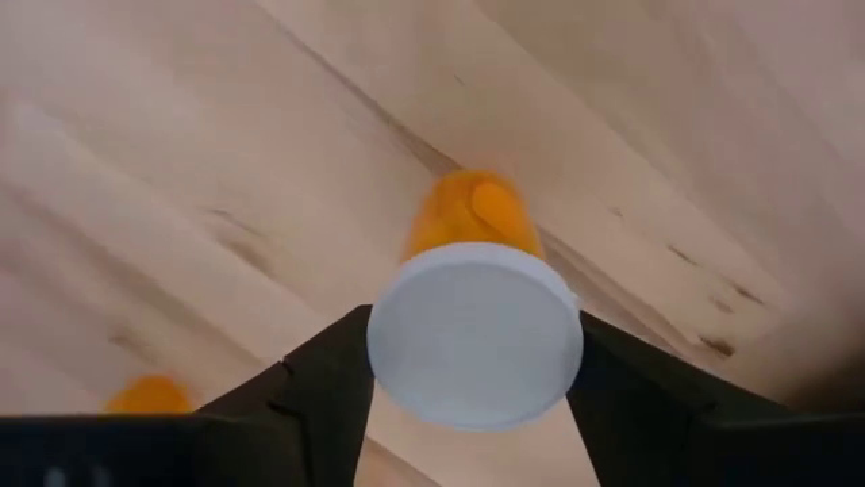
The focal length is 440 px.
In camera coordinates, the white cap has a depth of 0.087 m.
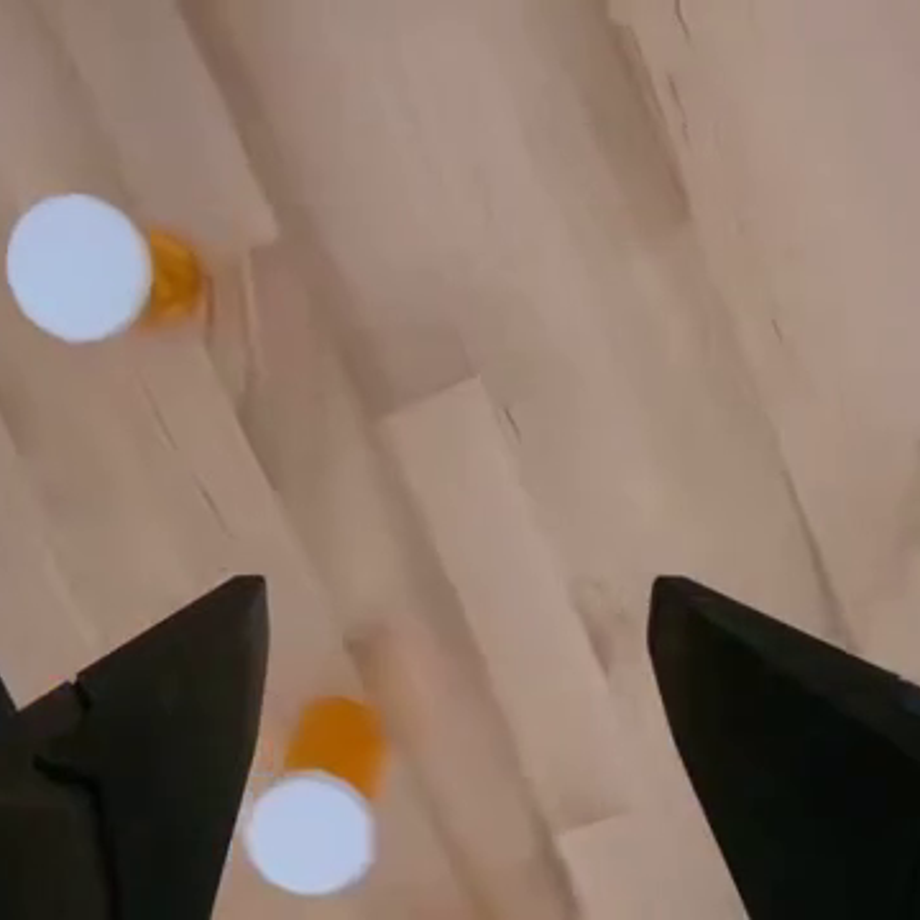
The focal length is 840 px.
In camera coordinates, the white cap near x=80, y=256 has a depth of 0.257 m.
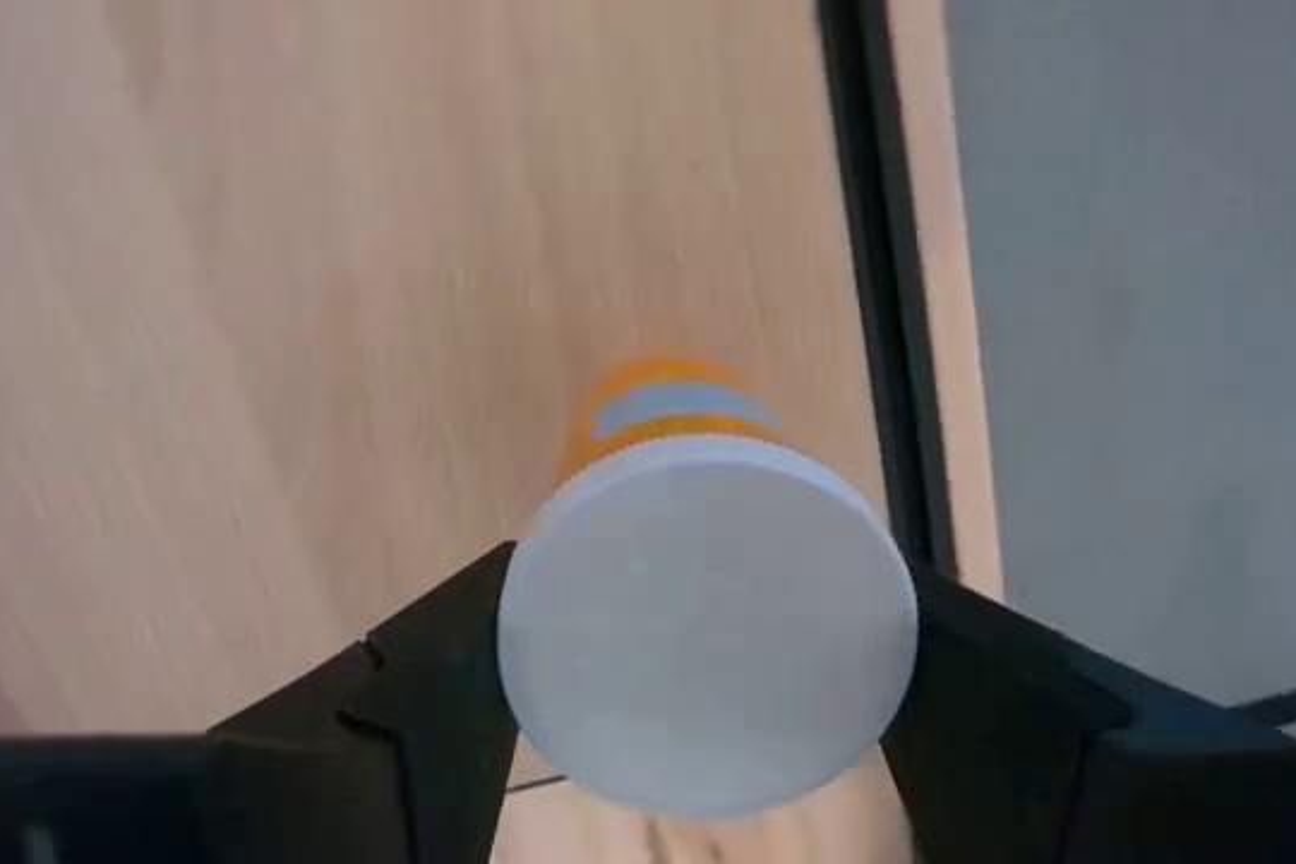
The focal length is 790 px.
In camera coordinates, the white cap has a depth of 0.083 m.
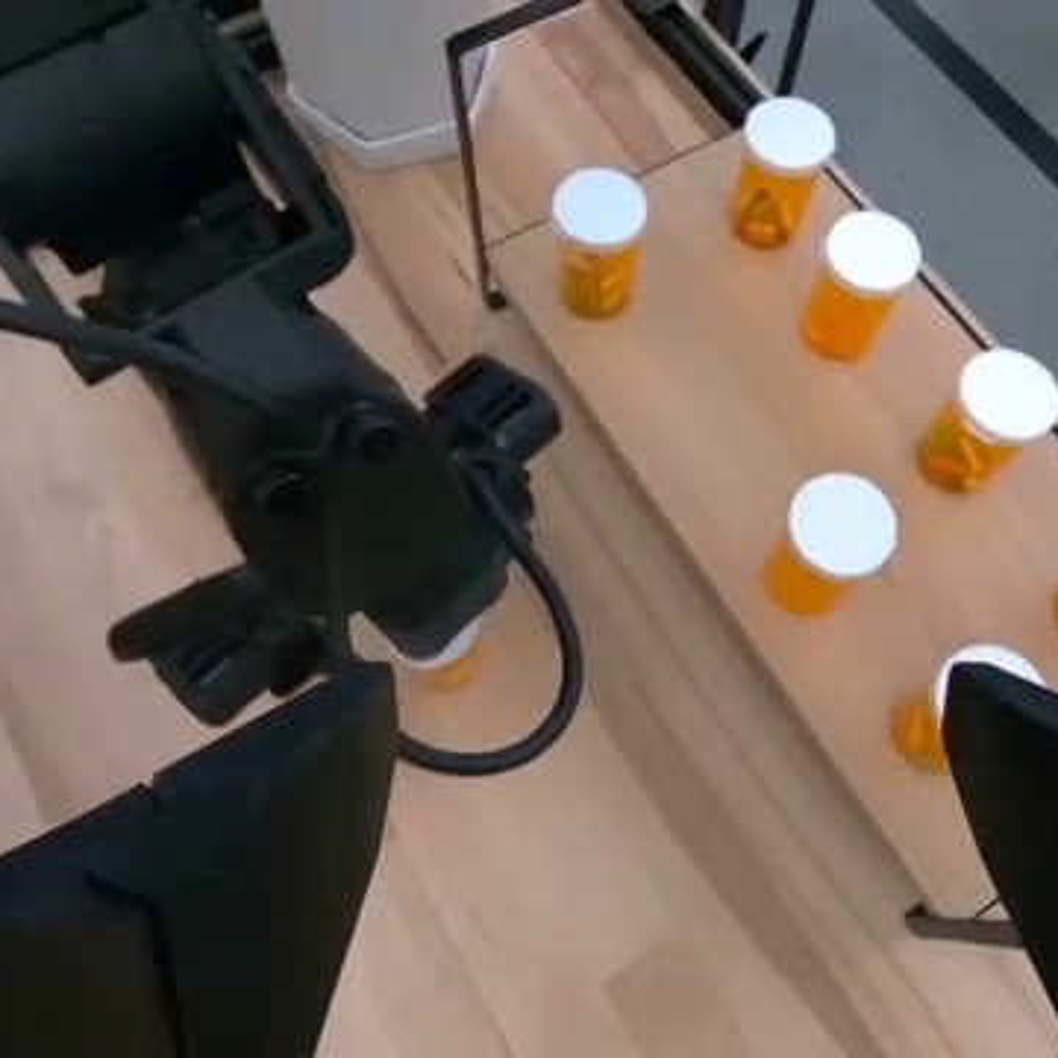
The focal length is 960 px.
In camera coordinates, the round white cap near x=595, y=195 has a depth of 0.454 m.
